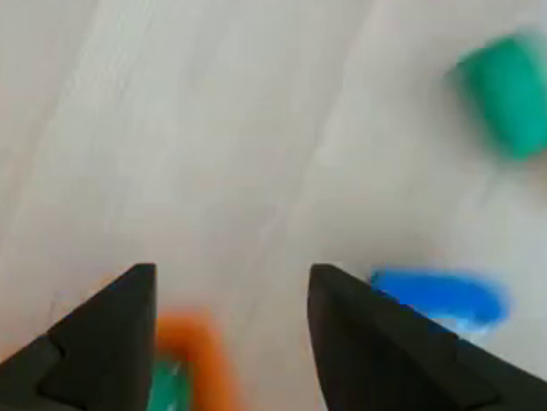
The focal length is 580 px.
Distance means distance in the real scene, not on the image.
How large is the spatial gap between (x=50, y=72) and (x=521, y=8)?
165 mm

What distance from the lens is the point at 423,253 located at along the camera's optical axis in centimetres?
20.3

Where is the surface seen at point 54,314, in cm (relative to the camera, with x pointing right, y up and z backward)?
(-7.6, -3.8, -19.1)

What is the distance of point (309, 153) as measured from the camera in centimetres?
20.2

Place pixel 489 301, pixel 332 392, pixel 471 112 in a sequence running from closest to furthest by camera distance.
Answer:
pixel 332 392 → pixel 489 301 → pixel 471 112

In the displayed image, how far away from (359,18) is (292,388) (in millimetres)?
128

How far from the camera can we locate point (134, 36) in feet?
0.656

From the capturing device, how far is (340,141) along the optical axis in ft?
0.666

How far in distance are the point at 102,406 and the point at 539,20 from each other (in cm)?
20.3

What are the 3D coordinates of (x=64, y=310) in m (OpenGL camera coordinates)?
(-0.072, -0.037, -0.192)

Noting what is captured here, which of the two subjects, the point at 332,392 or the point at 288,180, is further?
the point at 288,180

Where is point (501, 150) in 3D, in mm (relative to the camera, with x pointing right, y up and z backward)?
(74, 18, -204)

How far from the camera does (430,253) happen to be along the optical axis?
203 mm

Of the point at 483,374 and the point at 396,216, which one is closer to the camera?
the point at 483,374

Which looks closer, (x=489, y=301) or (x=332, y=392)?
(x=332, y=392)

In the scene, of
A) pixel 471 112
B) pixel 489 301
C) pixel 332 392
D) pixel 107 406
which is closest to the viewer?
pixel 107 406

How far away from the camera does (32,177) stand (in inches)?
7.63

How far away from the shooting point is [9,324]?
0.190 meters

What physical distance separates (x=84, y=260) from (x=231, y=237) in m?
0.052

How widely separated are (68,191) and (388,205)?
0.110 meters

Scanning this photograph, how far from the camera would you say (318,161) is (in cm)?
20.2

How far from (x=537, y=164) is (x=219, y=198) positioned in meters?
0.106

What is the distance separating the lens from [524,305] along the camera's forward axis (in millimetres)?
204
